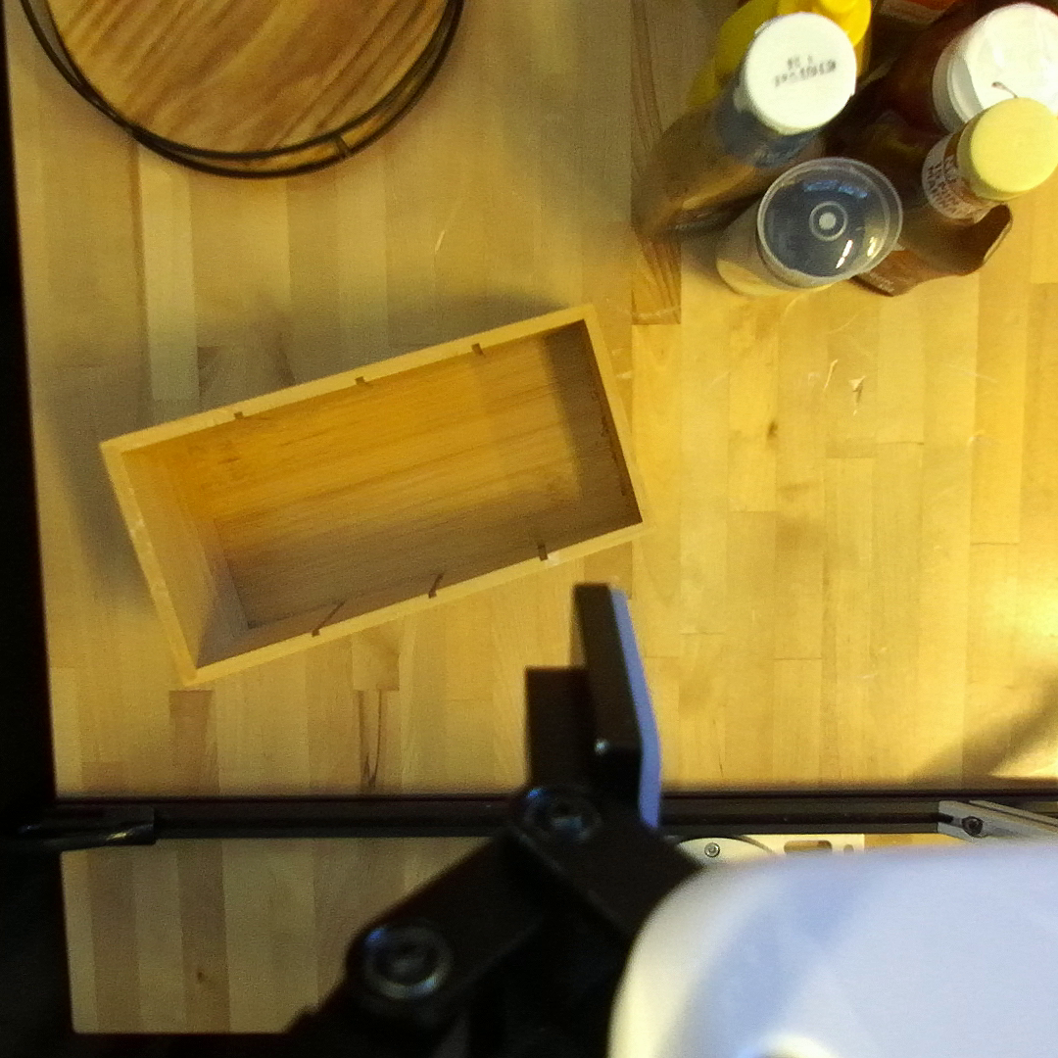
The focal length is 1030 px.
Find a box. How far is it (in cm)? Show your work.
Pixel: (372, 489)
Edges: (141, 567), (611, 408)
Size in the image = √((611 - 141)² + (567 - 408)²) = 496 px
Real size ≈ 26.3 cm
Depth = focal length × real size / size in the image = 1030 × 26.3 / 496 = 54.6 cm
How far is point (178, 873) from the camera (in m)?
0.645
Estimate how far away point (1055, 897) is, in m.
0.076
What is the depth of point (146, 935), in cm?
65.1
